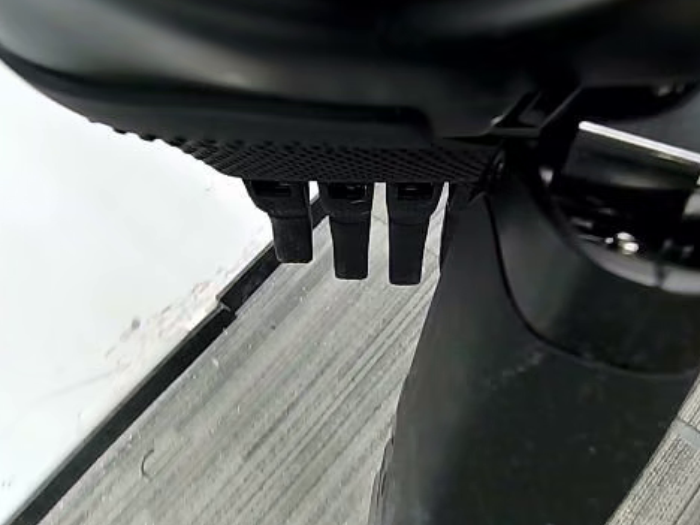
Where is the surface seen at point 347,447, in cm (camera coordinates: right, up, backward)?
(-0.2, -25.2, -62.5)

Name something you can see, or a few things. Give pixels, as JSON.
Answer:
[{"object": "white floor strip", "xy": [27, 326]}]

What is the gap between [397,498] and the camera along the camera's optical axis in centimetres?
8.6

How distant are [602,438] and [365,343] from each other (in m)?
0.626

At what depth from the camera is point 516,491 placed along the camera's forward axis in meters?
0.068

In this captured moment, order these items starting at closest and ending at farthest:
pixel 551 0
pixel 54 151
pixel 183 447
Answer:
pixel 551 0 → pixel 54 151 → pixel 183 447

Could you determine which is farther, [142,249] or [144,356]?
[144,356]

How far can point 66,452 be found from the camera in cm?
71.4

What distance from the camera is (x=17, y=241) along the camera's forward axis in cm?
51.2

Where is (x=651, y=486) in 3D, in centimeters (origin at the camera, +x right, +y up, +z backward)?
(34.6, -25.8, -49.8)

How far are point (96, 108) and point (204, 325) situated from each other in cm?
72.7

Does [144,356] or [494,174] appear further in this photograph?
[144,356]

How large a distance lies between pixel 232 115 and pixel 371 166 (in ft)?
0.100

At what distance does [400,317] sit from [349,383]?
4.72 inches

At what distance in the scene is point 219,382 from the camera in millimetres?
727

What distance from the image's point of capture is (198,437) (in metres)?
0.700

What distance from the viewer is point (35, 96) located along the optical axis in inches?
17.70

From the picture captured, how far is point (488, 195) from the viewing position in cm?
6.2
